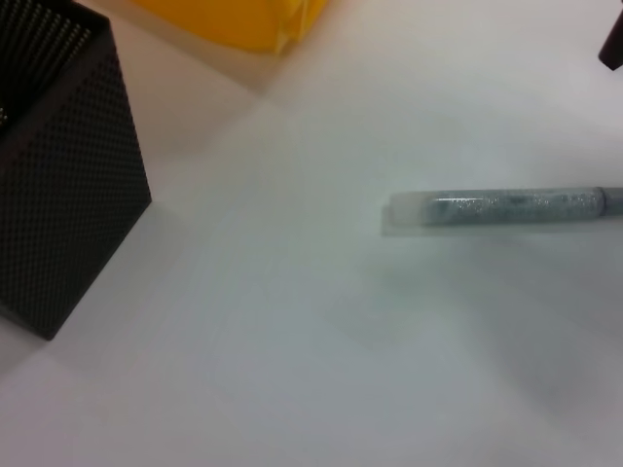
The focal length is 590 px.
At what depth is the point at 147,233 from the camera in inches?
9.97

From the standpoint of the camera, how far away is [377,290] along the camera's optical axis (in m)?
0.26

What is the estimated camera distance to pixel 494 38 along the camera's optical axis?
0.33m

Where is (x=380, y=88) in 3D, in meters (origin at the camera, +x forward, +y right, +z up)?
(0.305, 0.038, 0.076)

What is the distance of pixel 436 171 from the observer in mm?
287

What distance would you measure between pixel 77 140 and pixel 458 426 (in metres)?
0.18

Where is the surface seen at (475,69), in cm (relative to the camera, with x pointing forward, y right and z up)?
(31.9, 9.1, 8.9)

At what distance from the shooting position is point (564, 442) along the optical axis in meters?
0.24

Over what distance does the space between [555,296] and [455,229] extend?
0.173 ft

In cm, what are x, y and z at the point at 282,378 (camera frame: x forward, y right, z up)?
(23.7, -0.9, -5.7)

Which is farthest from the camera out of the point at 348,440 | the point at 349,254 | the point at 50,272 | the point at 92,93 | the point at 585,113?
the point at 585,113

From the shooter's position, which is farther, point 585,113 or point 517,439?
point 585,113

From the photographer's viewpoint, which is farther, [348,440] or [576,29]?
[576,29]

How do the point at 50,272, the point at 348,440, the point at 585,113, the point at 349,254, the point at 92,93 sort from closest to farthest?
the point at 92,93, the point at 50,272, the point at 348,440, the point at 349,254, the point at 585,113

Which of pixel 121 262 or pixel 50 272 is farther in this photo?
pixel 121 262

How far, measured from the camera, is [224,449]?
0.22 metres

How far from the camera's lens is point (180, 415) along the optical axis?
0.742 feet

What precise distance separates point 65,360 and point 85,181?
7.8 centimetres

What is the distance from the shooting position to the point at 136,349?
0.23 metres

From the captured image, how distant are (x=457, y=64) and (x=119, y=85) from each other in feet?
0.66

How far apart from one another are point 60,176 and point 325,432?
135 millimetres

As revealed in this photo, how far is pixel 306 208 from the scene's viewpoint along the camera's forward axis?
0.27 meters

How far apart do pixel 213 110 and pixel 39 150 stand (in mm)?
136
